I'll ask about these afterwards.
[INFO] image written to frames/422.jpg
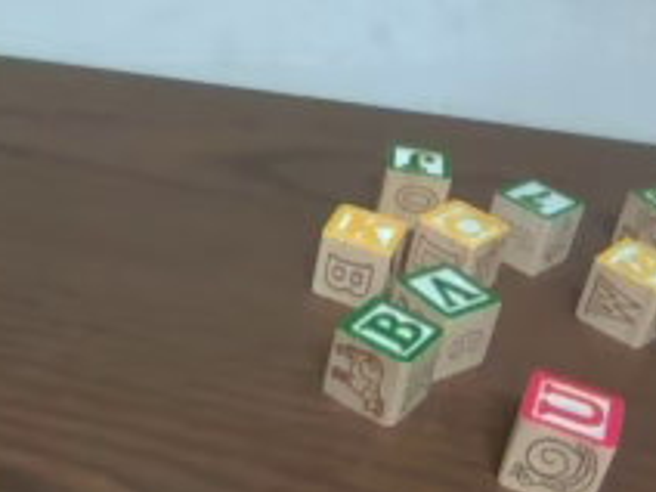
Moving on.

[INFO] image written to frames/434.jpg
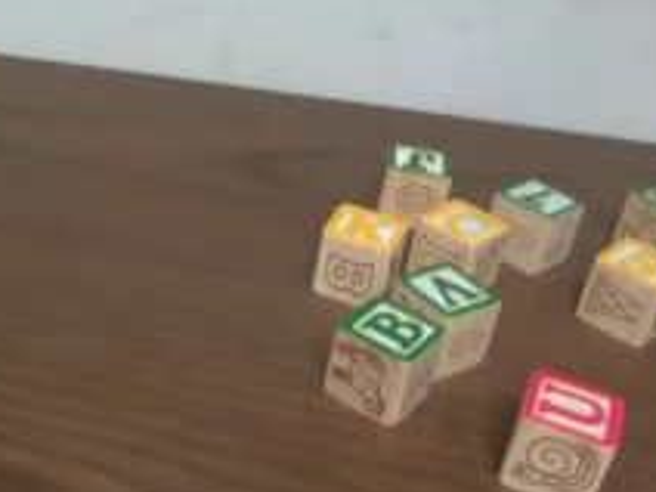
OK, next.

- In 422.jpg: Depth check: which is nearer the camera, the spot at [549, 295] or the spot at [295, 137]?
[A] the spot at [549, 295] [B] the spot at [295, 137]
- A
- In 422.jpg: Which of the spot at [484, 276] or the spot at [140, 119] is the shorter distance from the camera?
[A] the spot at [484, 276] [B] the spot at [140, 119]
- A
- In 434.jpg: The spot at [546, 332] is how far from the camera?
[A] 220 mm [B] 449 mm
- B
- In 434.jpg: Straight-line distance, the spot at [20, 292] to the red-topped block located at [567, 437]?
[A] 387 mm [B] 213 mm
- B
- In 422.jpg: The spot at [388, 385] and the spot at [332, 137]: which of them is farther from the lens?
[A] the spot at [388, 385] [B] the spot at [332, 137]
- B
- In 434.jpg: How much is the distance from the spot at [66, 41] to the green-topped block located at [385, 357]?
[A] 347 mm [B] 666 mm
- A
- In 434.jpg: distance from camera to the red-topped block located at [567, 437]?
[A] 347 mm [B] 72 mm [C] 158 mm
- A
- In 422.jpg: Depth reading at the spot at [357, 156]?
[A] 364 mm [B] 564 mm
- B
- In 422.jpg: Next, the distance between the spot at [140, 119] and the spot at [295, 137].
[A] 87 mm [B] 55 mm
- A
